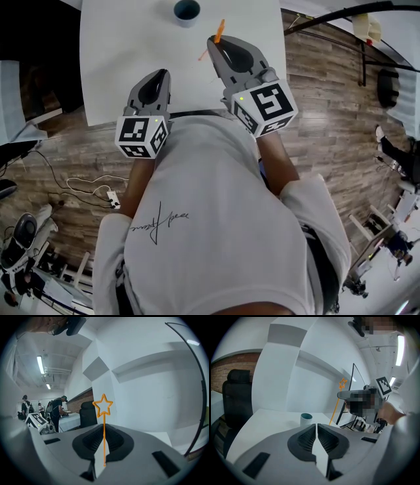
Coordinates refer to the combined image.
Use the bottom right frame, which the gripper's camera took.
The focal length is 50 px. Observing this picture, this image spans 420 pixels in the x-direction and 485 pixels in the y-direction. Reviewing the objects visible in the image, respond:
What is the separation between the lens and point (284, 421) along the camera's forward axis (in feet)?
1.11

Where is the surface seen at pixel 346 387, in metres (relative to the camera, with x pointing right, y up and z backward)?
(0.783, 0.319, -1.105)

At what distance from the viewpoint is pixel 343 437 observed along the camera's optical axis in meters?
0.05

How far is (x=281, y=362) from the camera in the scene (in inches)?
13.65

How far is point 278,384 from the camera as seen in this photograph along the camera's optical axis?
391 millimetres

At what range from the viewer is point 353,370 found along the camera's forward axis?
0.63 meters

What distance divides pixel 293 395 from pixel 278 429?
0.48 meters

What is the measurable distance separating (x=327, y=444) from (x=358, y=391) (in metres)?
0.16

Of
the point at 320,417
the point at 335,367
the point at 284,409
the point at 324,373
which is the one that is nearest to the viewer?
the point at 284,409

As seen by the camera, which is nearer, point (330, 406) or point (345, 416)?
point (330, 406)

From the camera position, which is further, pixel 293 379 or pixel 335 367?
pixel 335 367

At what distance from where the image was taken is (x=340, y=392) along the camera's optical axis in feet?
0.54

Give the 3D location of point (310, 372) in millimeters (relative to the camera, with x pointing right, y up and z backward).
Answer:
(-76, 412, -666)

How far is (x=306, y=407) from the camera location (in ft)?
2.59

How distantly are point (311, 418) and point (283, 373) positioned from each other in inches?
18.66

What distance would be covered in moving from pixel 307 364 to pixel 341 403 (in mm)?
1123

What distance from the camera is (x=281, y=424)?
29.7 centimetres
